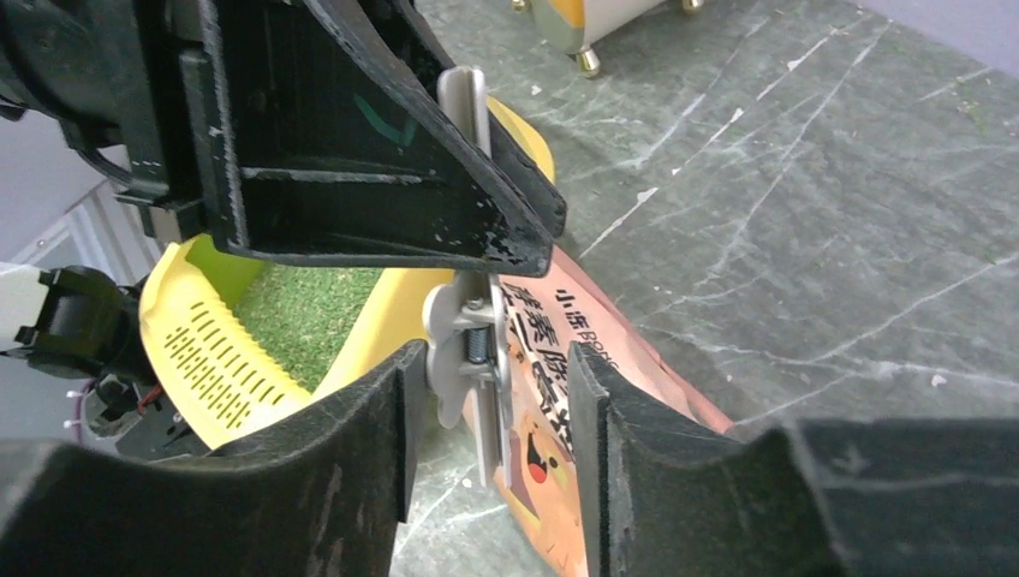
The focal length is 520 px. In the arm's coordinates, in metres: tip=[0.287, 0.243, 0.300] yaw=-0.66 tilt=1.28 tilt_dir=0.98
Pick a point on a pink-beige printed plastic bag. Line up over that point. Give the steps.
Pink-beige printed plastic bag: at (560, 311)
Where the gripper would land: (505, 358)
Gap right in the image ≈ -0.010 m (measured in the arm's xy plane; from this camera angle, the point appears right of the landing spot)
Gap up in the image ≈ 0.076 m
Image right, in the arm's axes = (cos(yaw), sin(yaw)) = (cos(-0.66), sin(-0.66)) = (0.790, -0.613)
Image up, in the arm's axes = (-sin(yaw), cos(yaw)) = (0.613, 0.790)
Move = gap right × image right + gap up × image up = -0.010 × (0.790, -0.613) + 0.076 × (0.613, 0.790) = (0.039, 0.066) m
Goal = tip + move = (0.287, 0.243) + (0.039, 0.066) = (0.326, 0.309) m
Distance to move = √(0.039² + 0.066²) = 0.077 m
Lined up before the move (within 0.02 m)? 0.077 ≥ 0.02, so no
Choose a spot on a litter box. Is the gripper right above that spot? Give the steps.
Litter box: at (231, 390)
Where the gripper would land: (505, 358)
Gap right in the image ≈ -0.280 m
Gap up in the image ≈ 0.042 m (measured in the arm's xy plane; from this camera angle, the point appears below the landing spot)
Image right, in the arm's axes = (cos(yaw), sin(yaw)) = (cos(-0.66), sin(-0.66)) = (0.790, -0.613)
Image up, in the arm's axes = (-sin(yaw), cos(yaw)) = (0.613, 0.790)
Move = gap right × image right + gap up × image up = -0.280 × (0.790, -0.613) + 0.042 × (0.613, 0.790) = (-0.195, 0.205) m
Goal = tip + move = (0.287, 0.243) + (-0.195, 0.205) = (0.092, 0.448) m
Distance to move = √((-0.195)² + 0.205²) = 0.283 m
Lined up (within 0.02 m)? 0.283 ≥ 0.02, so no
